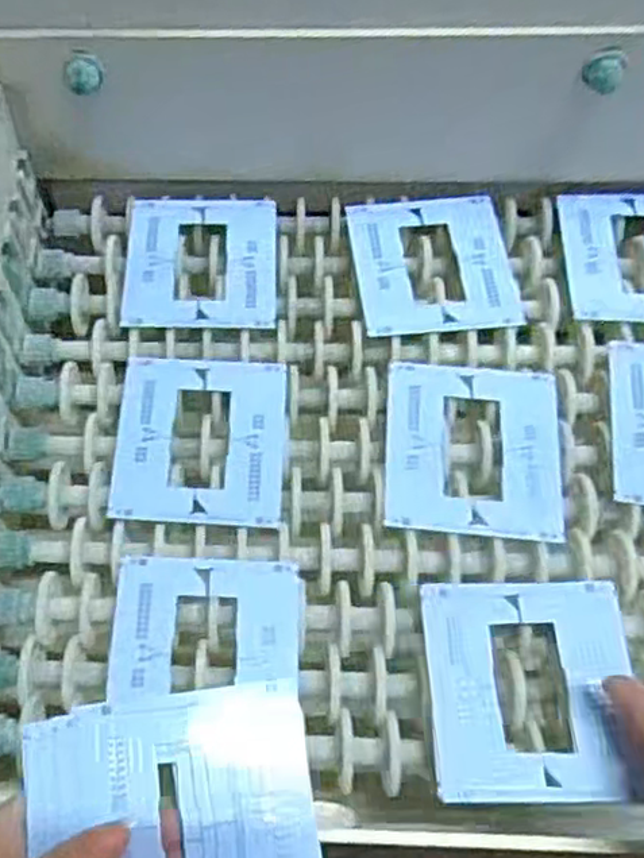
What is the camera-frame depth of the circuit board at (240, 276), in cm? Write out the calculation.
Edges: (125, 264), (277, 264)
Real size parallel to the image plane ≈ 10.3 cm
Size in the image = 277 − 125 = 152 px
Focal length ≈ 840 px
Distance from the camera = focal length × real size / size in the image = 840 × 10.3 / 152 = 56.9 cm
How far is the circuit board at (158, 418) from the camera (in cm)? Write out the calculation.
Edges: (115, 442), (289, 442)
Real size parallel to the image plane ≈ 10.6 cm
Size in the image = 289 − 115 = 174 px
Distance from the camera = focal length × real size / size in the image = 840 × 10.6 / 174 = 51.2 cm
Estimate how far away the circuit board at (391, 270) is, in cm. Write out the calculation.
Edges: (354, 268), (512, 268)
Real size parallel to the image plane ≈ 10.6 cm
Size in the image = 512 − 354 = 158 px
Distance from the camera = focal length × real size / size in the image = 840 × 10.6 / 158 = 56.4 cm
